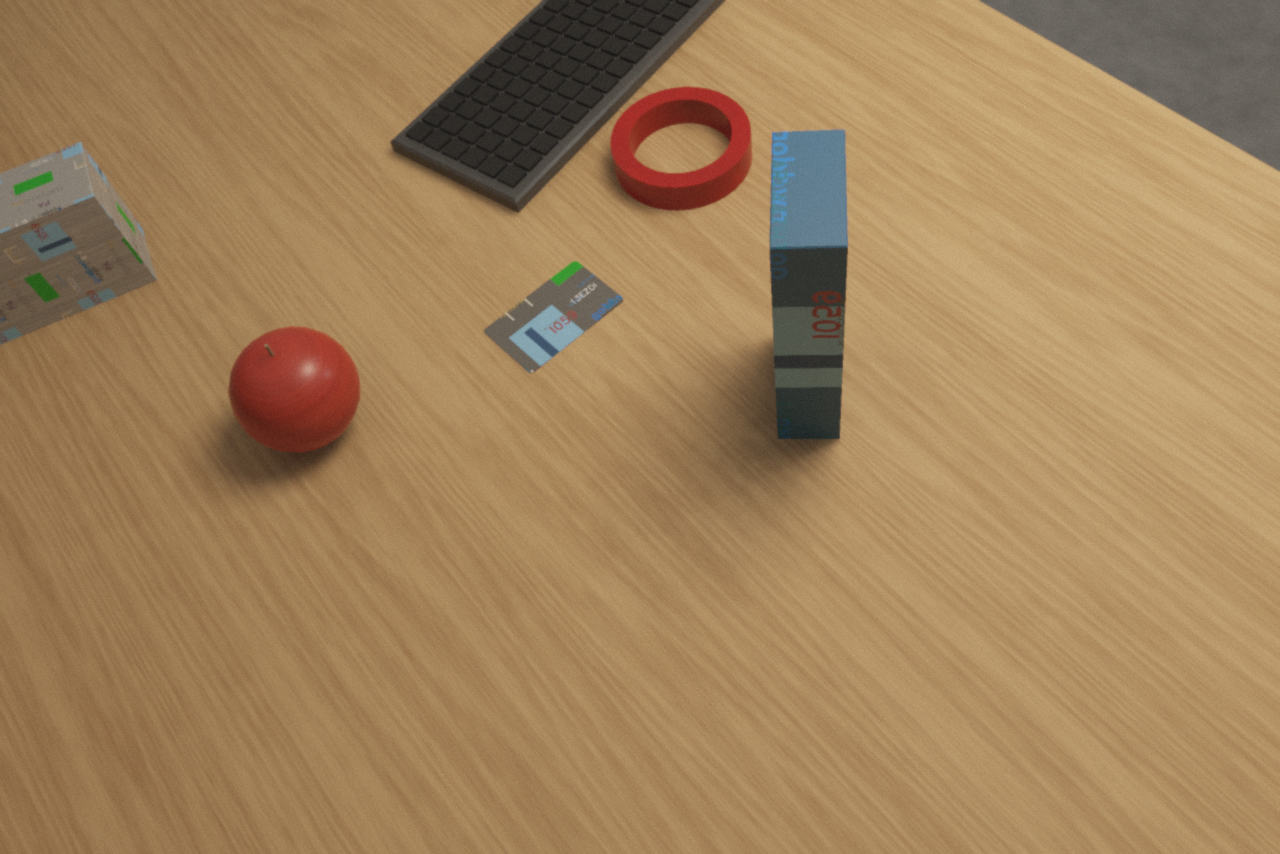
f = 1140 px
[request] Tell me the distance from the viewpoint to the keyboard at pixel (546, 92).
a. 89.2cm
b. 187.0cm
c. 392.1cm
[reply] a
[request] Can you estimate how far the point at (642, 405) is from the keyboard at pixel (546, 92)?
a. 29.7cm
b. 62.4cm
[reply] a
[request] Is the point at (567, 314) less than 30cm from the camera?
a. No
b. Yes
[reply] a
[request] How do the box at pixel (808, 280) and the point at (642, 405) compare, which is closer to the camera?
a. the point at (642, 405)
b. the box at pixel (808, 280)
[reply] b
[request] distance from camera to the card at pixel (553, 316)?
a. 133.2cm
b. 79.2cm
c. 47.1cm
d. 224.0cm
[reply] b
